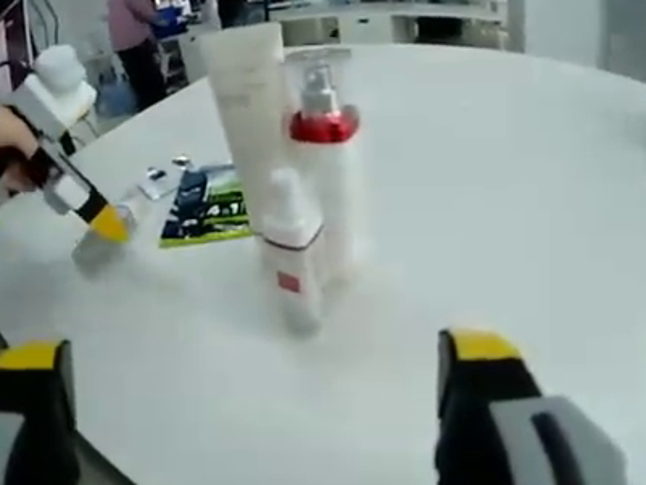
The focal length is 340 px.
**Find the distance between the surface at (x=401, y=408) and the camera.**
I'd estimate 18 cm.

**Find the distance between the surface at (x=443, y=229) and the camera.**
I'd estimate 29 cm.

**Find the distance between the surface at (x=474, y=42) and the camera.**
I'd estimate 242 cm.

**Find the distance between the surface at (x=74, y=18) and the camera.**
I'd estimate 269 cm.

